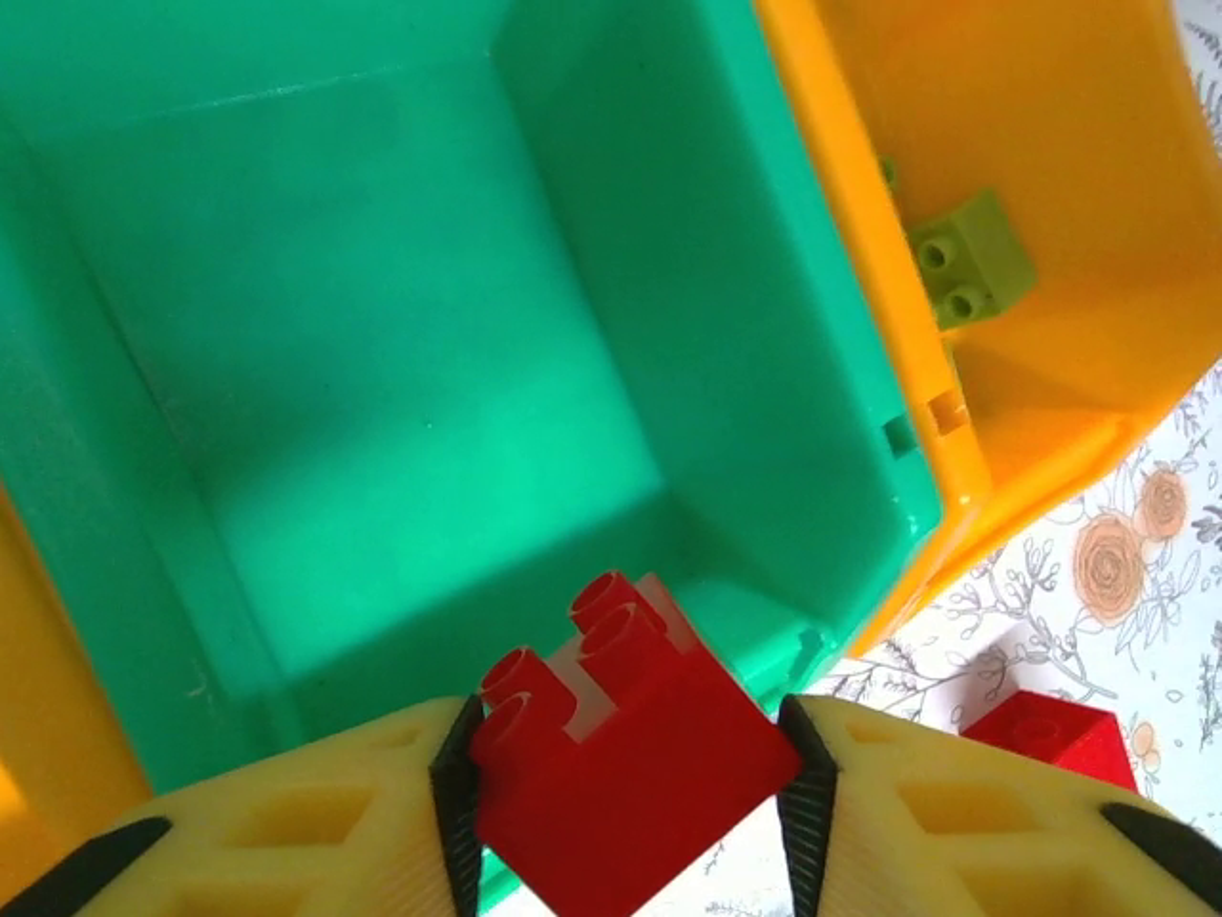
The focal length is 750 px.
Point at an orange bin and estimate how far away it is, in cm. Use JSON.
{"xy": [1051, 104], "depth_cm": 19.1}
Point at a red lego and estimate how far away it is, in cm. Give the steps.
Pixel: (621, 749)
Edge pixels: (493, 848), (717, 660)
Span in pixels = √((717 − 493)² + (848 − 660)²) = 292 px
Real span ≈ 3.2 cm
Distance = focal length × real span / span in pixels = 750 × 3.2 / 292 = 8.2 cm
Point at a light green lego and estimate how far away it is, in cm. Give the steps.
Pixel: (978, 272)
Edge pixels: (944, 216), (996, 314)
Span in pixels = √((996 − 944)² + (314 − 216)²) = 111 px
Real span ≈ 3.1 cm
Distance = focal length × real span / span in pixels = 750 × 3.1 / 111 = 20.9 cm
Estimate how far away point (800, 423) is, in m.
0.137
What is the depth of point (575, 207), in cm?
17.3
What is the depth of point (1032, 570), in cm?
25.3
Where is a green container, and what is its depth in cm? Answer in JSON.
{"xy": [417, 316], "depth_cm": 17.0}
